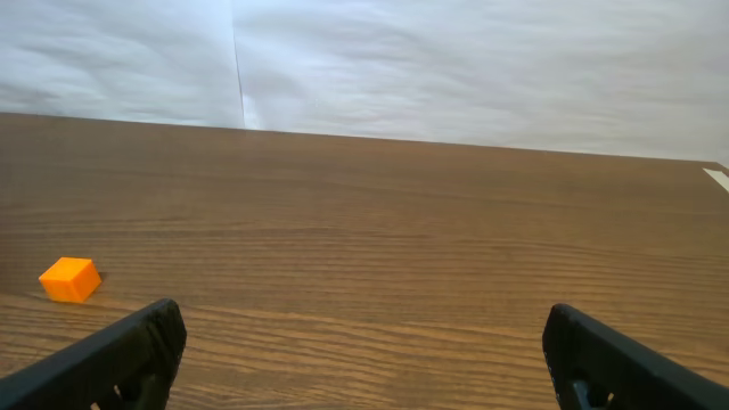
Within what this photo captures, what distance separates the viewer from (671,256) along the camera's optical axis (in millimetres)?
407

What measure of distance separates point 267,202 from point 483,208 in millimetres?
270

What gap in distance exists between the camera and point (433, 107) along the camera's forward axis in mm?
607

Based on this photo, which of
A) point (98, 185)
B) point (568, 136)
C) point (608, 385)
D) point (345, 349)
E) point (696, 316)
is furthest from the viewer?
point (568, 136)

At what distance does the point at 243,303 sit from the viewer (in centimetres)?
32.4

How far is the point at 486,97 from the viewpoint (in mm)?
592

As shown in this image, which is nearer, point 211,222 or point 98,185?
point 211,222

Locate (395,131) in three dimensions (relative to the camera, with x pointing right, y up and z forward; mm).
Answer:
(56, 132, 635)

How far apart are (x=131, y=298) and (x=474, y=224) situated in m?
0.356

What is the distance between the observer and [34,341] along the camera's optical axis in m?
0.277

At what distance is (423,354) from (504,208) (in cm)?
25.4

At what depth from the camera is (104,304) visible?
0.310 meters

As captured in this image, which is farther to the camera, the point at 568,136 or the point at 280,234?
the point at 568,136

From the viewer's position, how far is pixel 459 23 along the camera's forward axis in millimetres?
533

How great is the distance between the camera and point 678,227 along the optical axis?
1.499ft

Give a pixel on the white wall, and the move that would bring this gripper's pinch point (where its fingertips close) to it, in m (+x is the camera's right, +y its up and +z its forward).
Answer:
[456, 70], offset (0.143, 0.244, 0.471)

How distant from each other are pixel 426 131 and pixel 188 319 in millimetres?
469

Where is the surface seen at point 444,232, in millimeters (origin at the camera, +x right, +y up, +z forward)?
(93, -27, 424)
